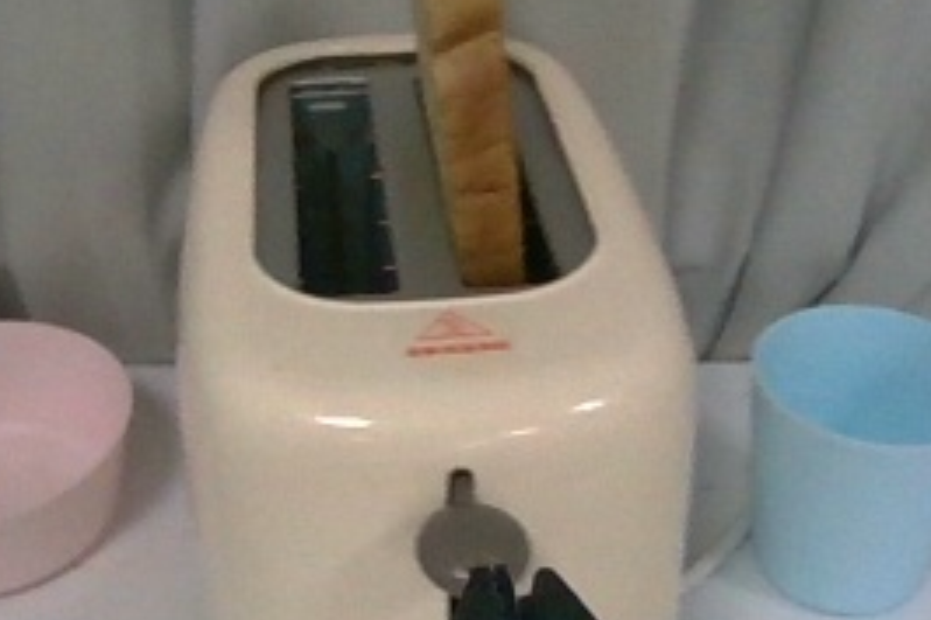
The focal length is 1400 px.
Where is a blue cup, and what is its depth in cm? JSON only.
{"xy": [876, 404], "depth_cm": 47.6}
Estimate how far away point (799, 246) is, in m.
0.527
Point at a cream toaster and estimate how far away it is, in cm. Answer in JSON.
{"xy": [369, 397], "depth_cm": 31.3}
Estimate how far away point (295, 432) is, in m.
0.313
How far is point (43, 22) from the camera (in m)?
0.471
